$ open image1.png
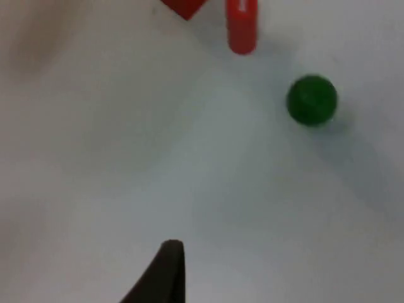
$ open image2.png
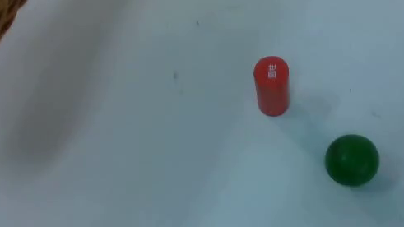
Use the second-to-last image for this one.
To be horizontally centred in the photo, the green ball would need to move left.
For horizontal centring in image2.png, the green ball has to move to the left.
